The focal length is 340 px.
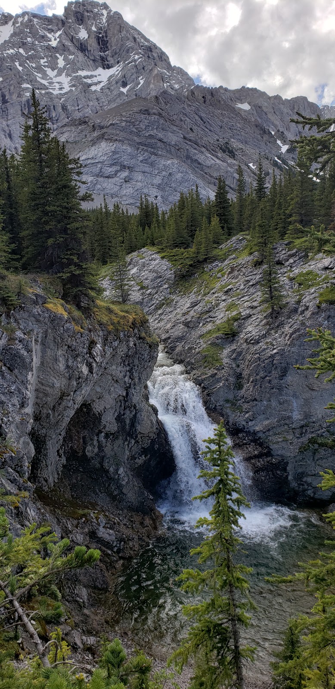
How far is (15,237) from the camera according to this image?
26594mm

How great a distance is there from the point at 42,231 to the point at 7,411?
13.9 meters

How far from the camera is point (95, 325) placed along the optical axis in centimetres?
2377

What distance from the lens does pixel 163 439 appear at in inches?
1176

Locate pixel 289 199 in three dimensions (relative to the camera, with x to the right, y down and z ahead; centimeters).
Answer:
(1686, -2007, 4738)

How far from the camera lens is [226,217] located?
61188 mm

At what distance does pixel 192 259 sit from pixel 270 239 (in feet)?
51.7

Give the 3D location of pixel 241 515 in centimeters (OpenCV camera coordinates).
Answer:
(204, 470, 944)

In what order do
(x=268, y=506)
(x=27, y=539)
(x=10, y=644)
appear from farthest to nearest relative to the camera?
(x=268, y=506)
(x=10, y=644)
(x=27, y=539)

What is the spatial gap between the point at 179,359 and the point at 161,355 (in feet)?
10.3

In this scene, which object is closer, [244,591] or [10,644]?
[10,644]

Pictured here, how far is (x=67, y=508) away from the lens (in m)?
20.0

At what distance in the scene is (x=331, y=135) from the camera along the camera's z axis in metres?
8.92

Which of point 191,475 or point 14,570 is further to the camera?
point 191,475

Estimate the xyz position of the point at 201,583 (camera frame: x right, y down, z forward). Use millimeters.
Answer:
(885, 6266, 8984)

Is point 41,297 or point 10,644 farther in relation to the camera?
point 41,297

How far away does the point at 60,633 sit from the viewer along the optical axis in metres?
6.28

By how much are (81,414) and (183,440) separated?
10.9m

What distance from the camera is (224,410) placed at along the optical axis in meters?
33.4

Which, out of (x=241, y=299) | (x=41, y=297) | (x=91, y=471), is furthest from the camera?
(x=241, y=299)

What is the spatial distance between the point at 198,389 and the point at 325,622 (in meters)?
28.3

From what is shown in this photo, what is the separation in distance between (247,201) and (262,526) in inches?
1969

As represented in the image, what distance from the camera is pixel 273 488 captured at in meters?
29.9
